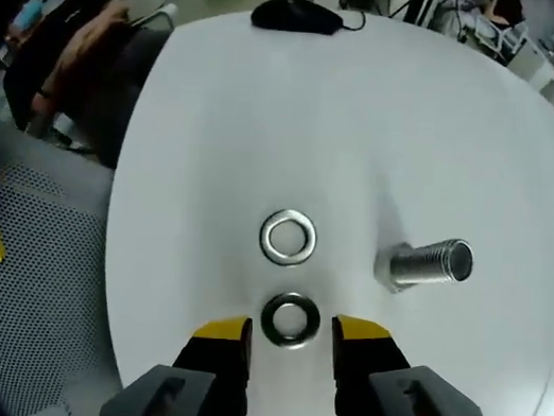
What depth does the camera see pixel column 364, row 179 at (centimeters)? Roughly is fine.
15
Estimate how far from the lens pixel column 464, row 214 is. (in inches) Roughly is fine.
5
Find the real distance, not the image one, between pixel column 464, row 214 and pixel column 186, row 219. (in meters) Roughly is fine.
0.22
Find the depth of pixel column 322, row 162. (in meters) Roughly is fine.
0.16
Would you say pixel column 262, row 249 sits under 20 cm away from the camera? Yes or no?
Yes.
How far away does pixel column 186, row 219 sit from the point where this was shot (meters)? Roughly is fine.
0.15
